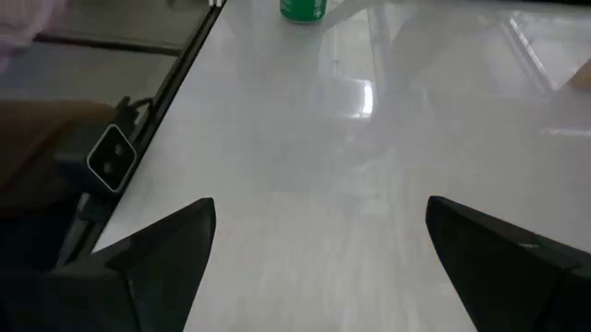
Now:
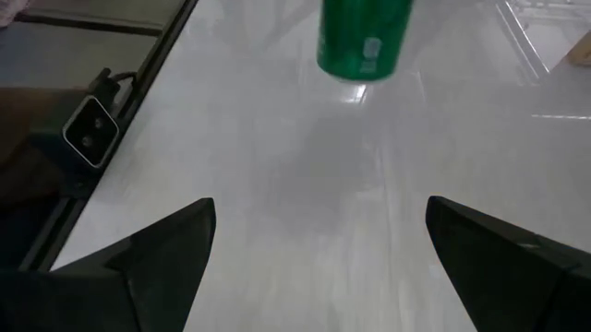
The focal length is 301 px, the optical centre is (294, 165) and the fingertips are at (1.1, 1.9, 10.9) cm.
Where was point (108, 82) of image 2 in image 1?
[128, 110]
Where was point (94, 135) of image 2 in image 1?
[114, 161]
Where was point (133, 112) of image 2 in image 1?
[150, 137]
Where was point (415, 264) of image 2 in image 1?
[417, 271]
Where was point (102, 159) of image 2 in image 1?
[120, 183]
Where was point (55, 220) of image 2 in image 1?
[77, 241]
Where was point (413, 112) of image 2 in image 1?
[417, 124]
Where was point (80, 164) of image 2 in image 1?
[101, 189]
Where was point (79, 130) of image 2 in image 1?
[101, 158]
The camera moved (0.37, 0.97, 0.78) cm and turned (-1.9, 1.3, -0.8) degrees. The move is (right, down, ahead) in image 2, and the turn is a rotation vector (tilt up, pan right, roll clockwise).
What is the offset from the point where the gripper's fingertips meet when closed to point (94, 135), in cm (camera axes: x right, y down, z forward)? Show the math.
In image 1: (114, 161)
Lens distortion: small, but the shift is too small to rely on once the turn is undone
Depth by eye ≈ 23.2 cm
Right of the camera ≈ -15.6 cm
Down from the camera ≈ -2.4 cm
From the fingertips = (right, down, depth) - fingertips = (-15.6, -2.4, 23.2) - (1.1, 1.9, 10.9) = (-16.7, -4.3, 12.3) cm
Between the fingers? no
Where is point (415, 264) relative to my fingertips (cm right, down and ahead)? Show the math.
In image 1: (417, 271)
Lens distortion: small
With the camera's turn undone = (417, 271) rotated by (1.9, -1.3, 0.8) degrees = (406, 261)
Shift in x = 406 - 415 = -9 px, too small to triangulate
Depth by eye ≈ 21.3 cm
Right of the camera = (x - centre x) · depth / focal length = (415 - 294) · 21.3 / 301 = 8.6 cm
Down from the camera = (y - centre y) · depth / focal length = (264 - 165) · 21.3 / 301 = 7.0 cm
From the fingertips = (right, down, depth) - fingertips = (8.6, 7.0, 21.3) - (1.1, 1.9, 10.9) = (7.5, 5.1, 10.4) cm
Between the fingers? no
